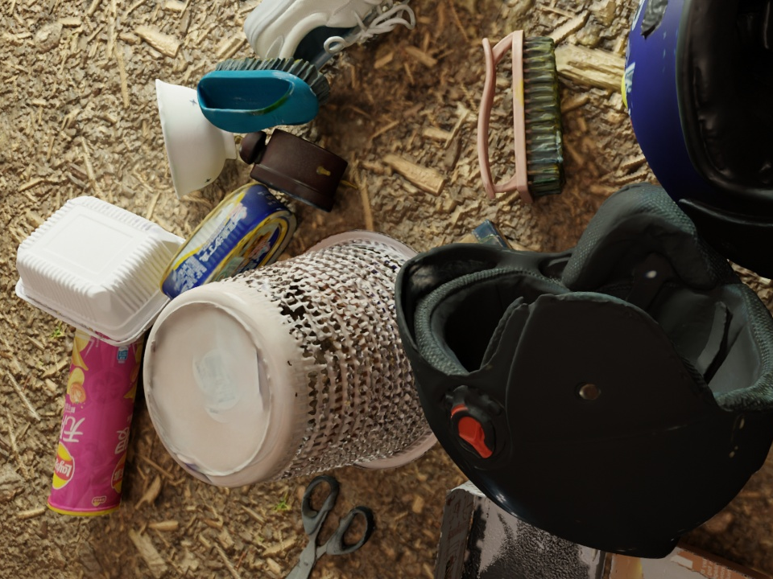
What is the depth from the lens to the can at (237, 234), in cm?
72.9
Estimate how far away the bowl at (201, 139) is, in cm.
74.9
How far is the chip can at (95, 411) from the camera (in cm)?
79.3
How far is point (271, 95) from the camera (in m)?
0.649
